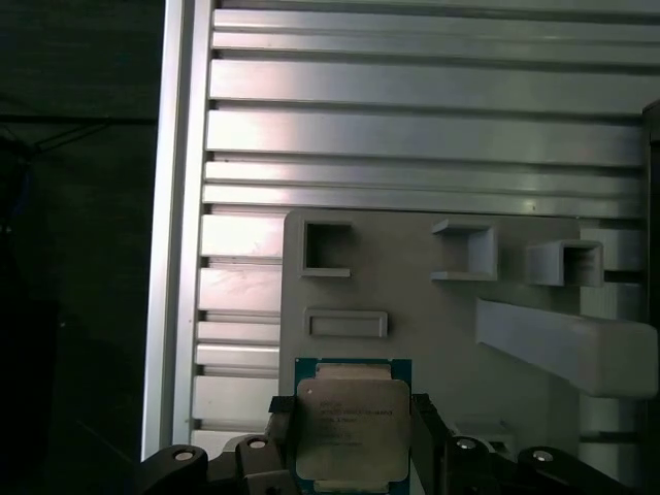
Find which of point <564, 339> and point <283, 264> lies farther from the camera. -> Point <283, 264>.
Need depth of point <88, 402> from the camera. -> Approx. 113cm.
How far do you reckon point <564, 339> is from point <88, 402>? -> Approx. 128cm.
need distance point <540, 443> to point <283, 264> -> Approx. 23cm.
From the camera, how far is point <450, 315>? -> Approx. 30cm.
